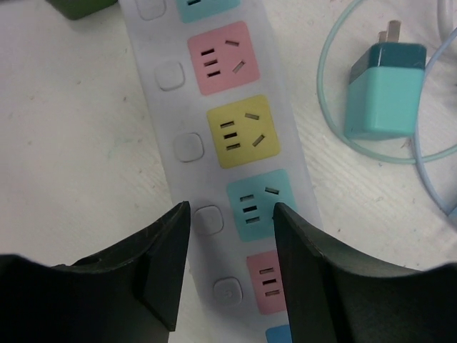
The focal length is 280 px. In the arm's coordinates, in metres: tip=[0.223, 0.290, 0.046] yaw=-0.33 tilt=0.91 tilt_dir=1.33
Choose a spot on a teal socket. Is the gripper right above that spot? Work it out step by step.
Teal socket: pixel (254, 196)
Spot straight below the gripper: (232, 209)
Error right in the image ≈ 0.011 m
Error up in the image ≈ 0.007 m
Image right, in the arm's axes = (cos(yaw), sin(yaw)) = (cos(-0.33), sin(-0.33)) = (0.946, -0.324)
Image up, in the arm's axes = (-sin(yaw), cos(yaw)) = (0.324, 0.946)
Move = error right · image right + error up · image up = 0.011 · (0.946, -0.324) + 0.007 · (0.324, 0.946) = (0.013, 0.003) m
New position = tip + move = (0.223, 0.290) + (0.013, 0.003) = (0.236, 0.293) m
Distance to move = √(0.013² + 0.003²) = 0.013 m
Lined up (within 0.02 m)? 0.013 < 0.02, so yes
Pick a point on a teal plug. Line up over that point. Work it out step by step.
Teal plug: pixel (386, 81)
Spot straight below the gripper: (232, 209)
Error right in the image ≈ 0.077 m
Error up in the image ≈ 0.063 m
Image right, in the arm's axes = (cos(yaw), sin(yaw)) = (cos(-0.33), sin(-0.33)) = (0.946, -0.324)
Image up, in the arm's axes = (-sin(yaw), cos(yaw)) = (0.324, 0.946)
Move = error right · image right + error up · image up = 0.077 · (0.946, -0.324) + 0.063 · (0.324, 0.946) = (0.093, 0.035) m
New position = tip + move = (0.223, 0.290) + (0.093, 0.035) = (0.316, 0.325) m
Distance to move = √(0.093² + 0.035²) = 0.099 m
Lined up to begin with (within 0.02 m)? 0.099 ≥ 0.02, so no
